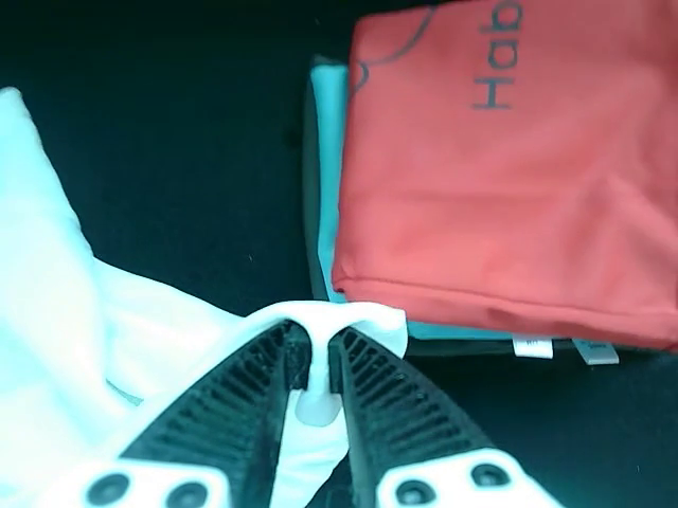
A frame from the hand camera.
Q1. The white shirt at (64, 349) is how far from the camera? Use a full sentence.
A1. The range from the camera to the white shirt at (64, 349) is 22.2 cm.

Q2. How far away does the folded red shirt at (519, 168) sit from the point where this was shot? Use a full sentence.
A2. The picture puts the folded red shirt at (519, 168) at a depth of 18.7 cm.

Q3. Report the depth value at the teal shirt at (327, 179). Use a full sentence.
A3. The picture puts the teal shirt at (327, 179) at a depth of 22.4 cm.

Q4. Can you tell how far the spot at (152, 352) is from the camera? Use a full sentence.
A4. The camera is separated from the spot at (152, 352) by 23.0 cm.

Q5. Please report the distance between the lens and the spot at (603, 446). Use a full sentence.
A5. The spot at (603, 446) sits 22.7 cm from the camera.

